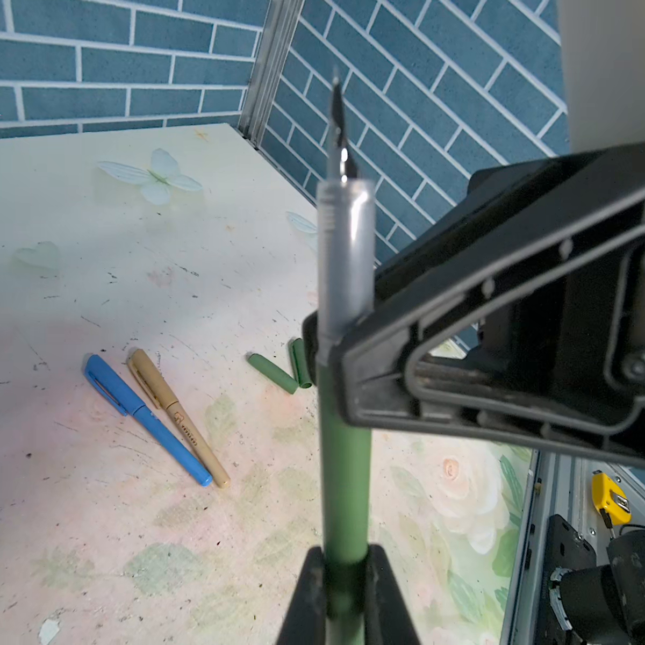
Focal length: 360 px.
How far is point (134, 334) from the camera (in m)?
0.33
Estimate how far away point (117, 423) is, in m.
0.29
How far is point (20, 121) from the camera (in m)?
0.39
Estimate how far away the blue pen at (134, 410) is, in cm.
28.1
